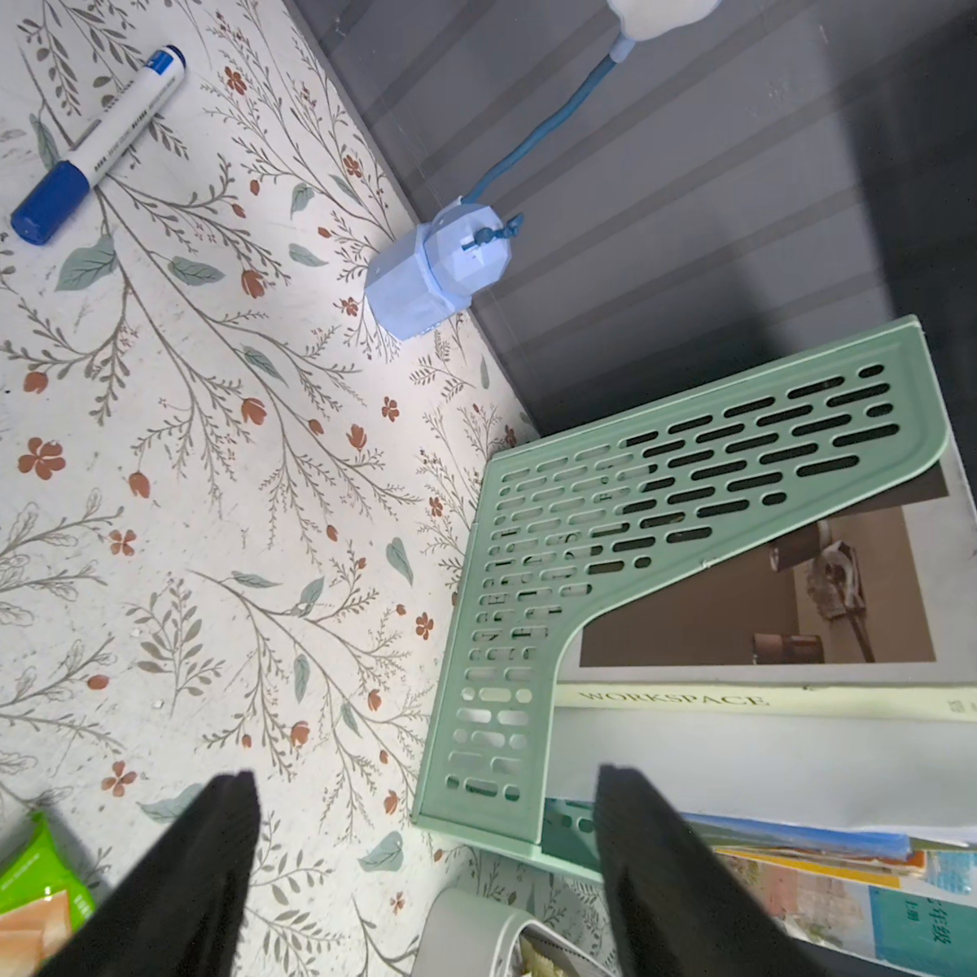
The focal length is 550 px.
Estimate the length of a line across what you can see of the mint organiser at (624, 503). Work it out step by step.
Physical span ≈ 33.5 cm
Edges: (417, 825), (799, 355)
Apparent span = √((799 - 417)² + (825 - 355)²) = 606 px
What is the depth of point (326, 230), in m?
0.375
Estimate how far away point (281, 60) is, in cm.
37.5
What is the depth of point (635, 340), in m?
0.473
